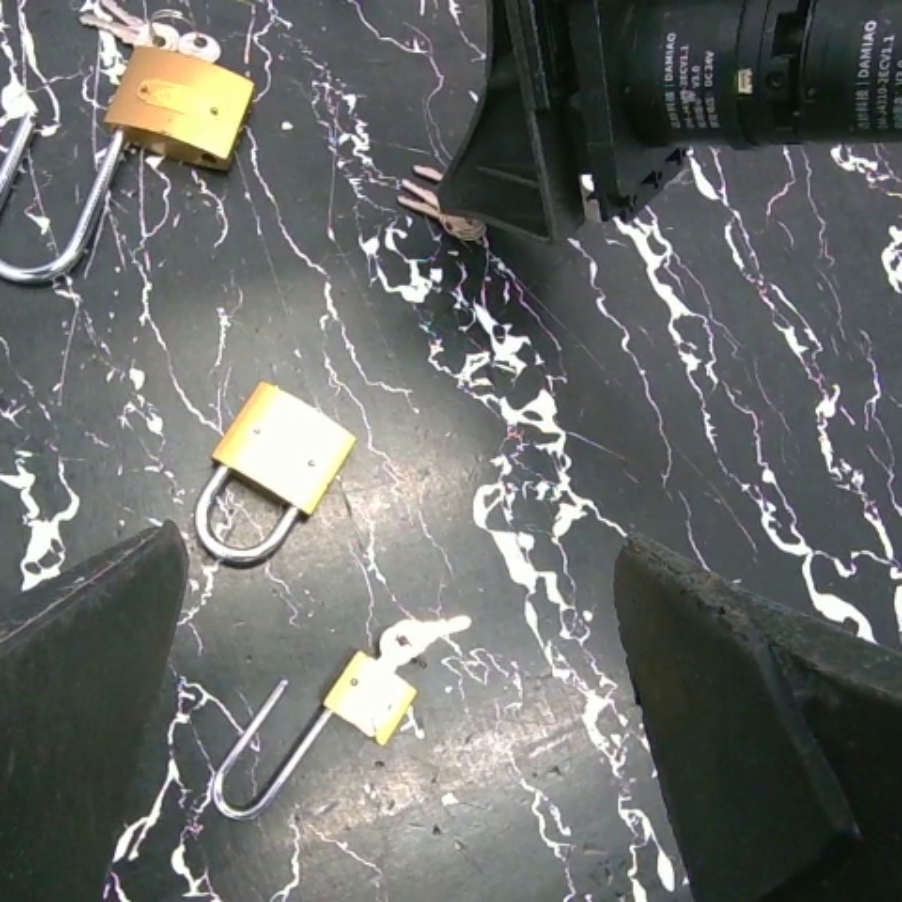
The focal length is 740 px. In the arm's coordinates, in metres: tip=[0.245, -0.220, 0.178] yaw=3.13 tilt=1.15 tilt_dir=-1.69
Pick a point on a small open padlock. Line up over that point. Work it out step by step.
Small open padlock: pixel (373, 696)
Spot straight below the gripper: (310, 604)
Offset right in the picture ≈ 0.025 m
Offset up in the picture ≈ -0.036 m
Picture right, in the arm's axes = (cos(yaw), sin(yaw)) = (cos(3.13), sin(3.13)) = (-1.000, 0.012)
Picture up, in the arm's axes = (-sin(yaw), cos(yaw)) = (-0.012, -1.000)
Move = offset right × picture right + offset up × picture up = 0.025 × (-1.000, 0.012) + (-0.036) × (-0.012, -1.000) = (-0.025, 0.036) m
New position = tip + move = (0.245, -0.220) + (-0.025, 0.036) = (0.220, -0.184) m
Length of the move = √((-0.025)² + 0.036²) = 0.044 m
Lined up before the move (within 0.02 m)? 0.044 ≥ 0.02, so no
